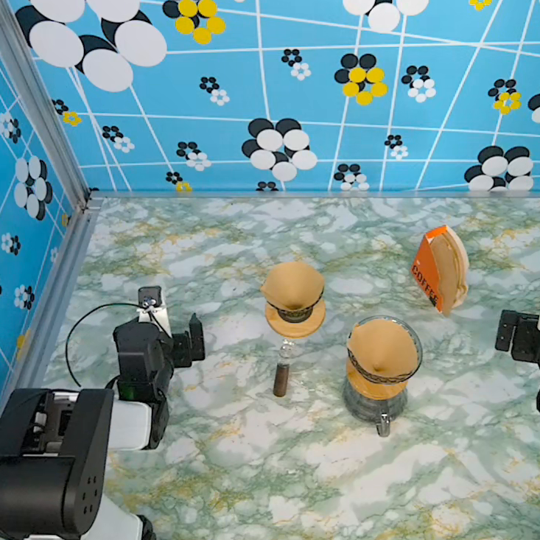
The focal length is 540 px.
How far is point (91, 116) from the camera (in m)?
1.11
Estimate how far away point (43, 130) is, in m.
1.10
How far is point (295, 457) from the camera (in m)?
0.86
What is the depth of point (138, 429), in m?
0.66
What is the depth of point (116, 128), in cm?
113.8
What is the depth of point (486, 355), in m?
0.98
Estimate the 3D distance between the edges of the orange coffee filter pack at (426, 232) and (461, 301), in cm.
14.6
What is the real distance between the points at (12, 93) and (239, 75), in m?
0.42
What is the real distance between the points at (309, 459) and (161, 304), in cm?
34.0
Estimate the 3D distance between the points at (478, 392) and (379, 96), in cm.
59.3
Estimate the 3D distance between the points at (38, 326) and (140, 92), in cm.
50.6
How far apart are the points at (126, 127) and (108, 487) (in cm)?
69.0
